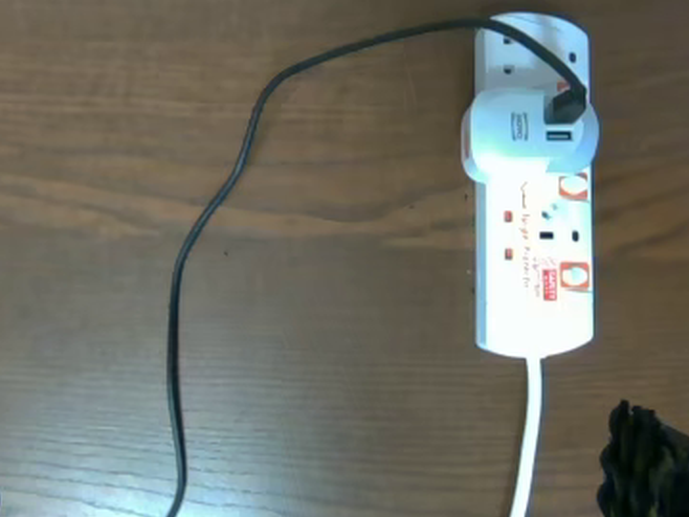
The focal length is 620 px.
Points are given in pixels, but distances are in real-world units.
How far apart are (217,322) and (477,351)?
0.531ft

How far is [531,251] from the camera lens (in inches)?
14.74

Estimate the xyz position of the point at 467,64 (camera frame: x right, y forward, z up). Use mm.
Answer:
(77, 408, 124)

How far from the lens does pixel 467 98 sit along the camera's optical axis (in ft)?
1.333

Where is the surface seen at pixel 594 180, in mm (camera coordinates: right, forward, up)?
(154, 405, 48)

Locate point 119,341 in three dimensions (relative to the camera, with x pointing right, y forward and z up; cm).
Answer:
(-14.2, 37.9, -5.3)

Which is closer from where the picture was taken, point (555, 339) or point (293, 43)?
point (555, 339)

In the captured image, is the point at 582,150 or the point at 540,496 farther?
the point at 540,496

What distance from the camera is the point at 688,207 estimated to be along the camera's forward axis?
0.408 metres

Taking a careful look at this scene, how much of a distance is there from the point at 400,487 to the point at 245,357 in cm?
12.3

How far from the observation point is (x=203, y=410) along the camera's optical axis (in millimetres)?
379

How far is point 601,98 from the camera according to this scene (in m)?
0.410

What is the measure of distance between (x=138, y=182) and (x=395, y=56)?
0.184 meters

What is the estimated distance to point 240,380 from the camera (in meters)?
0.382

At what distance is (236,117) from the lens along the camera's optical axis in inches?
15.56

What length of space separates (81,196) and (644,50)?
37.1cm

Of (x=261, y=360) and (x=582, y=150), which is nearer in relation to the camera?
(x=582, y=150)

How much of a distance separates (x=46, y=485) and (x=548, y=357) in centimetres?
32.1

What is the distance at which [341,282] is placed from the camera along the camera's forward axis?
0.391 meters

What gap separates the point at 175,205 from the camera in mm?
388

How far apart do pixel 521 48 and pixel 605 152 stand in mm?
85
